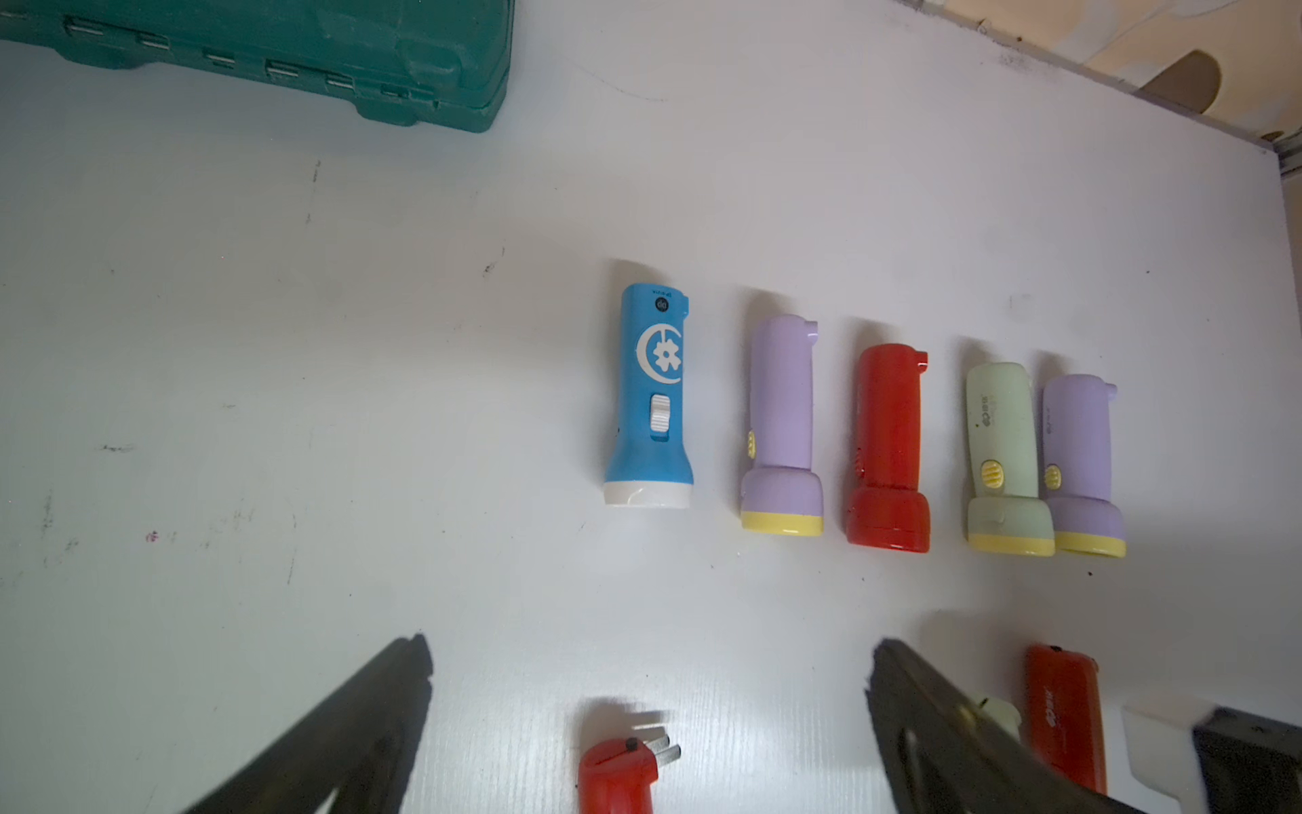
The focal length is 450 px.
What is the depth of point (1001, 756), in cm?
6.4
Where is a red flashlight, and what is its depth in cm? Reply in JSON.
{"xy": [888, 521], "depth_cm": 26.6}
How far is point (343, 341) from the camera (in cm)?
23.5
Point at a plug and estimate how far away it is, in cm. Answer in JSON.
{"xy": [621, 764], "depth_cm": 22.9}
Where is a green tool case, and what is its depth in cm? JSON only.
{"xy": [413, 60], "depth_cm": 21.3}
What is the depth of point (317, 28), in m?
0.203
